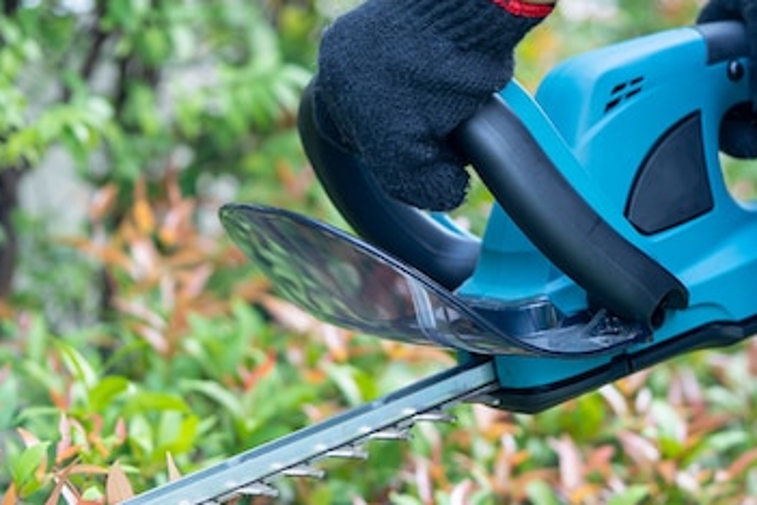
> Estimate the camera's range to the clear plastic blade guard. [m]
About 1.21 meters
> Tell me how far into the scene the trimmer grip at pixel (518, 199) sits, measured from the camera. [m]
About 1.20 meters
